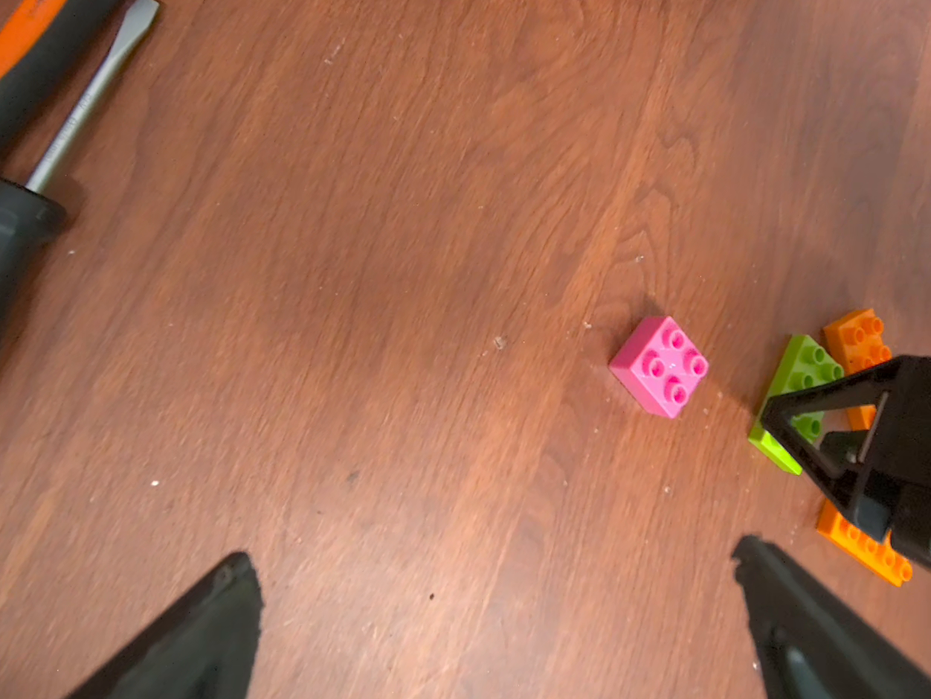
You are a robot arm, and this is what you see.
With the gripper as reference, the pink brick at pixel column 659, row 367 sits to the right.
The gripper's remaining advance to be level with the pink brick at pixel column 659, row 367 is 0.122m.
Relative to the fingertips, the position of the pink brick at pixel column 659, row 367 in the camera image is higher.
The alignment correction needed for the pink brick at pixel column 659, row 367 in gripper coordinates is 0.069m to the right and 0.047m down.
